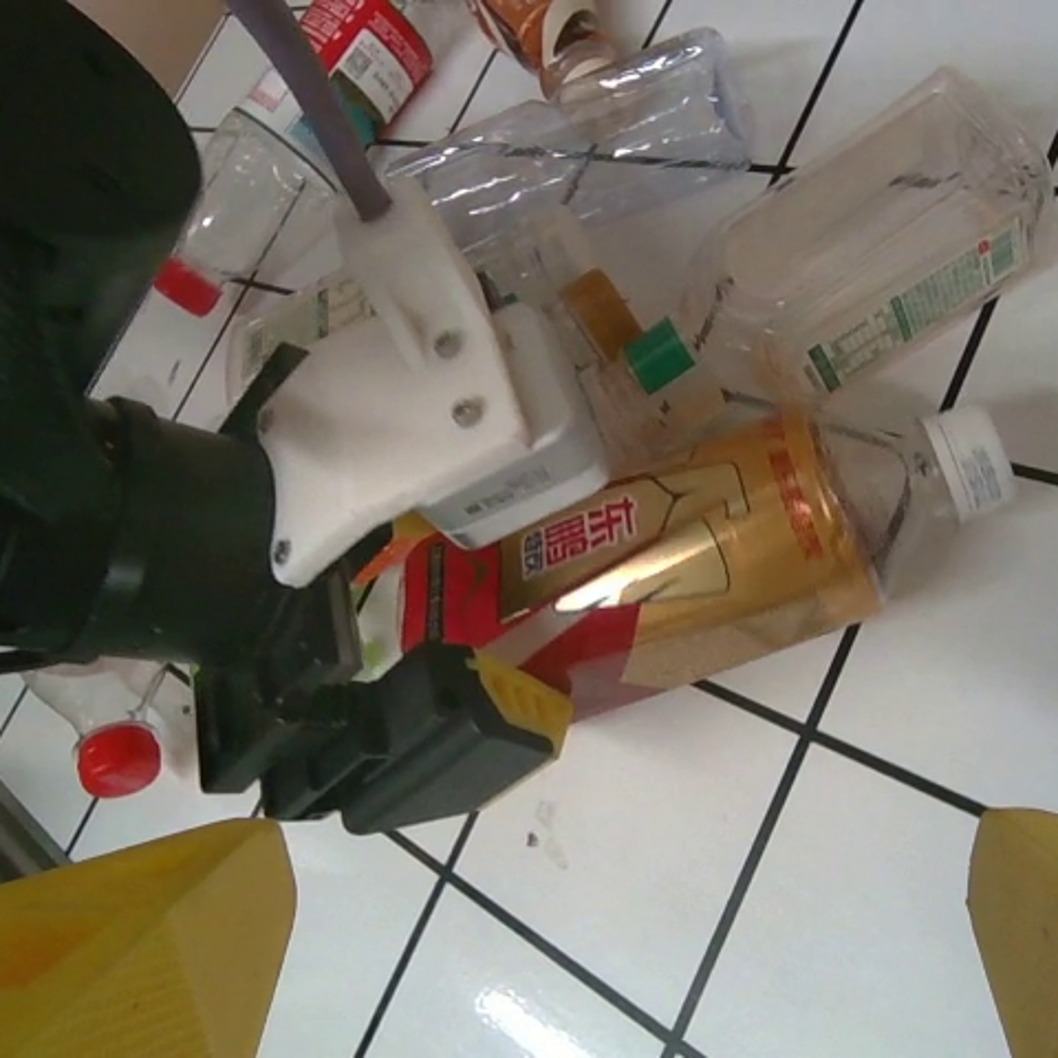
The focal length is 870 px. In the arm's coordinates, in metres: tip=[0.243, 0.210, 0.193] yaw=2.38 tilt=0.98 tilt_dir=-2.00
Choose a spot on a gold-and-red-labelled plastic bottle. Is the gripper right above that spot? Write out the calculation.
Gold-and-red-labelled plastic bottle: at (743, 543)
Where the gripper would land: (920, 908)
Error right in the picture ≈ -0.023 m
Error up in the picture ≈ 0.092 m
Picture right, in the arm's axes = (cos(yaw), sin(yaw)) = (cos(2.38), sin(2.38)) = (-0.724, 0.690)
Picture up, in the arm's axes = (-sin(yaw), cos(yaw)) = (-0.690, -0.724)
Move = error right × picture right + error up × picture up = -0.023 × (-0.724, 0.690) + 0.092 × (-0.690, -0.724) = (-0.047, -0.082) m
New position = tip + move = (0.243, 0.210) + (-0.047, -0.082) = (0.196, 0.128) m
Distance to move = √((-0.047)² + (-0.082)²) = 0.095 m
Lined up (within 0.02 m)? 0.095 ≥ 0.02, so no
